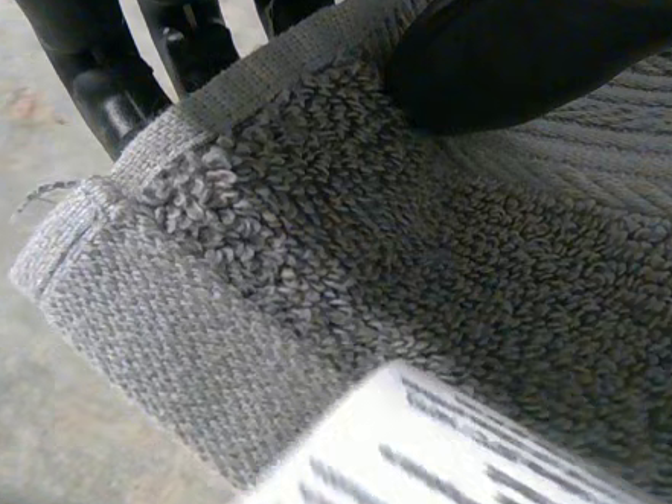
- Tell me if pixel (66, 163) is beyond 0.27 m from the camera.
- yep
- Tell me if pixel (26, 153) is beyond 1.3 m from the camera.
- nope
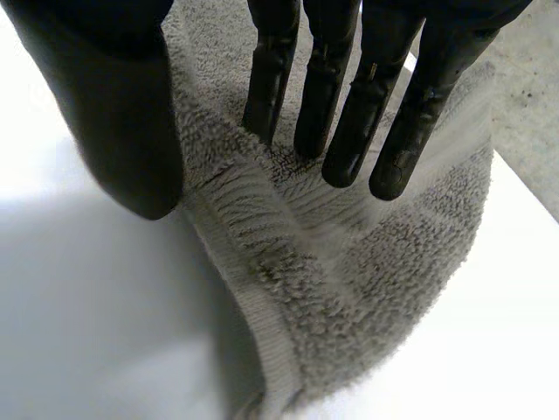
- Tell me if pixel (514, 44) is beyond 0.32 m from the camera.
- yep
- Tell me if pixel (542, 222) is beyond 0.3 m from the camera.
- yep
